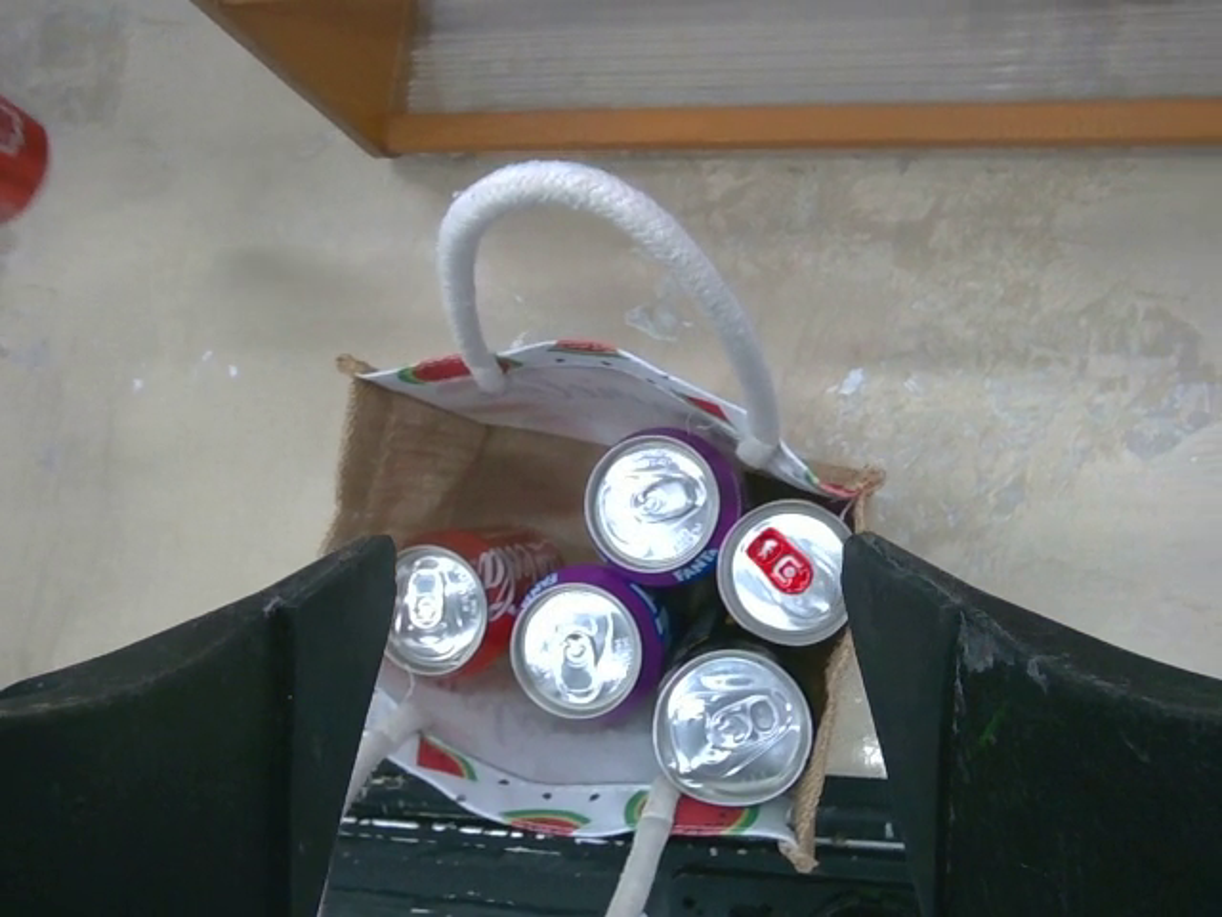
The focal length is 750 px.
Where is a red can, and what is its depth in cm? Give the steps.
Location: (464, 577)
Edge pixels: (474, 530), (474, 671)
Apparent span = 671 - 530 = 141 px
Actual span ≈ 6.0 cm
Distance from the camera = focal length * actual span / apparent span = 750 * 6.0 / 141 = 31.9 cm
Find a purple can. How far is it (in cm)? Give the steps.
Location: (663, 491)
Edge pixels: (626, 574), (696, 436)
Apparent span = sqrt((696 - 626)^2 + (574 - 436)^2) = 155 px
Actual span ≈ 6.1 cm
Distance from the camera = focal length * actual span / apparent span = 750 * 6.1 / 155 = 29.5 cm
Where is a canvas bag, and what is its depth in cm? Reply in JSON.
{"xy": [482, 438], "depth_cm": 41.7}
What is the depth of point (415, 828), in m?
0.432
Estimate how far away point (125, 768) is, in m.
0.069
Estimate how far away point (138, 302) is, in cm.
48.5
